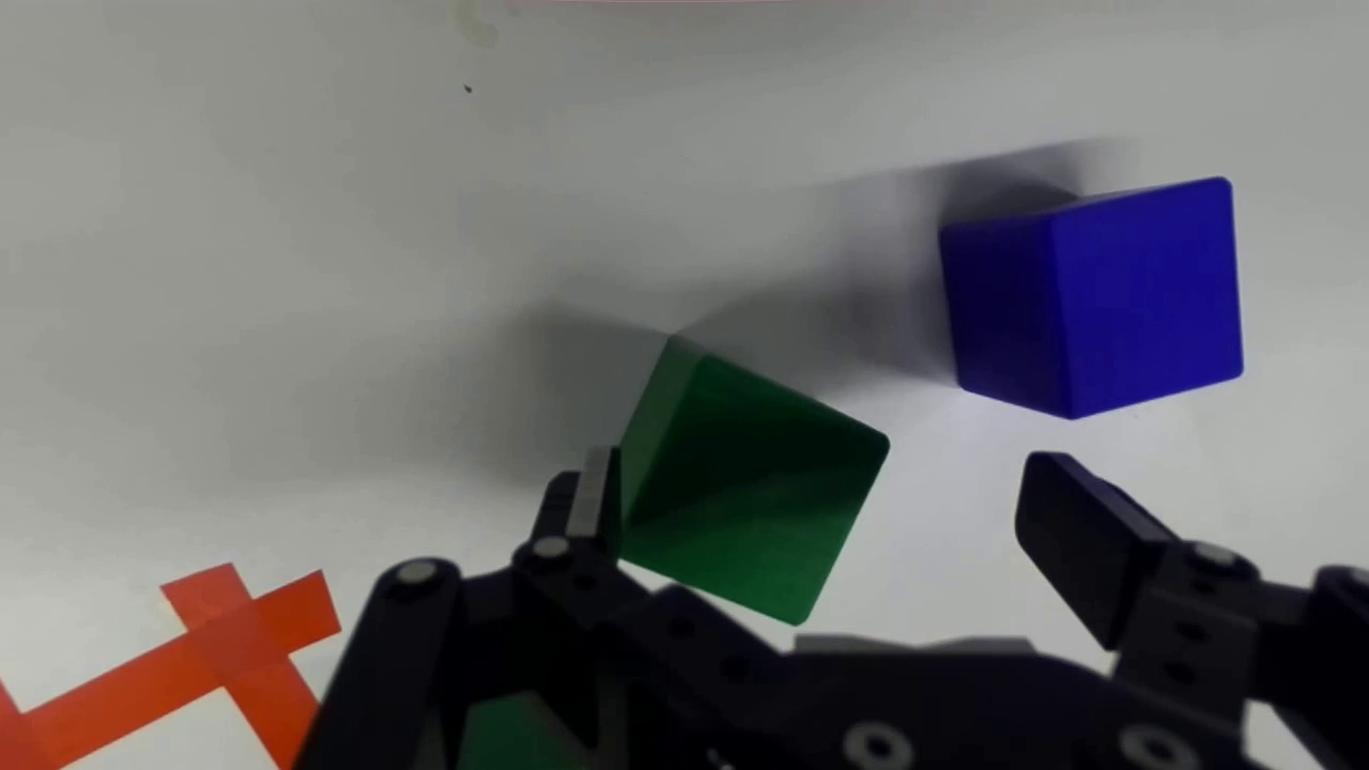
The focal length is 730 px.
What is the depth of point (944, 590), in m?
0.23
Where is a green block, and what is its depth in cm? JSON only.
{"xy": [753, 463], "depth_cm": 16.2}
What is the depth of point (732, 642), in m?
0.09
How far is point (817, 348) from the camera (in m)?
0.21
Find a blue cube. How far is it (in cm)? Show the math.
Pixel: (1091, 285)
Edges: (1081, 199), (1114, 408)
Size in pixels = √((1114 − 1081)² + (408 − 199)²) = 212 px
Real size ≈ 5.0 cm
Distance from the camera = focal length × real size / size in pixels = 730 × 5.0 / 212 = 17.2 cm
